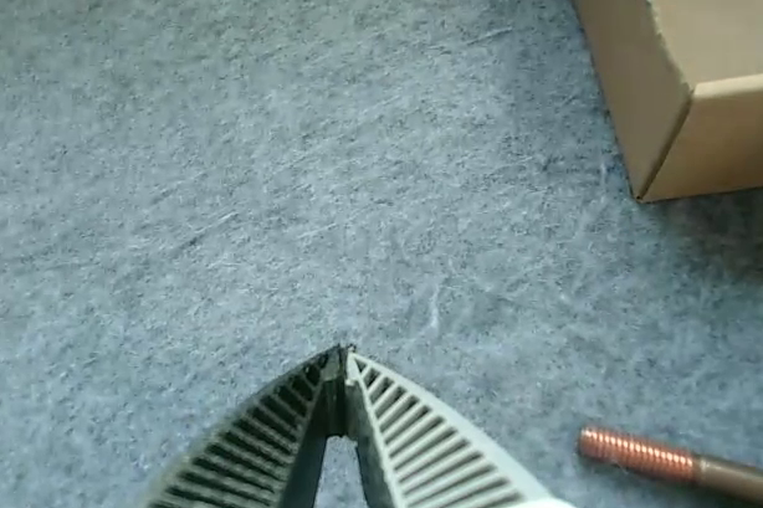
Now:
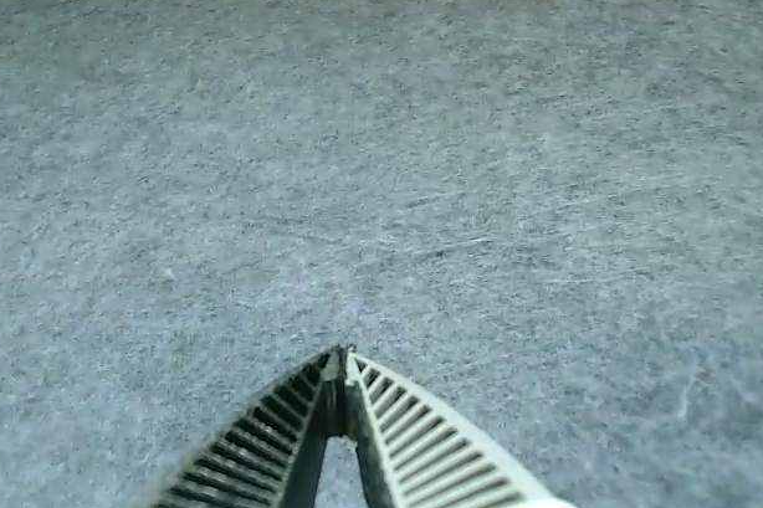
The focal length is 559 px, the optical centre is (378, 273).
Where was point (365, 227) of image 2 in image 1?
[114, 238]
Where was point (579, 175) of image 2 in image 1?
[309, 124]
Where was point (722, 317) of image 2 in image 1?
[455, 221]
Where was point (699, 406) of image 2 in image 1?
[449, 310]
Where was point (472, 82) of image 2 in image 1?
[192, 57]
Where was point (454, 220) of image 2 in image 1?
[200, 204]
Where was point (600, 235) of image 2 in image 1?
[338, 177]
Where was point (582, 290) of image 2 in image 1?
[331, 235]
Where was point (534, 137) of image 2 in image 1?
[261, 97]
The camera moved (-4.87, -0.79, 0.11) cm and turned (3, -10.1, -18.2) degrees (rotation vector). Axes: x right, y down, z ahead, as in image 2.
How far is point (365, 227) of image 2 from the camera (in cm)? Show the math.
In image 1: (114, 238)
Lens distortion: small
Corrected for the turn = (114, 238) rotated by (-3, 10.1, 18.2) degrees = (243, 208)
Disparity in x = 243 - 365 = -122 px
Pixels from centre = 243 - 378 = -135 px
Depth = (focal length * move right - pixels from centre * move ahead) / disparity = (559 * (-4.87) - (-135) * 0.11) / (-122) = (-2722.33 - (-14.85)) / (-122) = -2707.48 / (-122) = 22.2 cm
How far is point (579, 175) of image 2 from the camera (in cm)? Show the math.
In image 1: (309, 124)
Lens distortion: small
Corrected for the turn = (309, 124) rotated by (-3, 10.1, 18.2) degrees = (451, 156)
Disparity in x = 451 - 579 = -128 px
Pixels from centre = 451 - 378 = 73 px
Depth = (focal length * move right - pixels from centre * move ahead) / disparity = (559 * (-4.87) - 73 * 0.11) / (-128) = (-2722.33 - 8.03) / (-128) = -2730.36 / (-128) = 21.3 cm
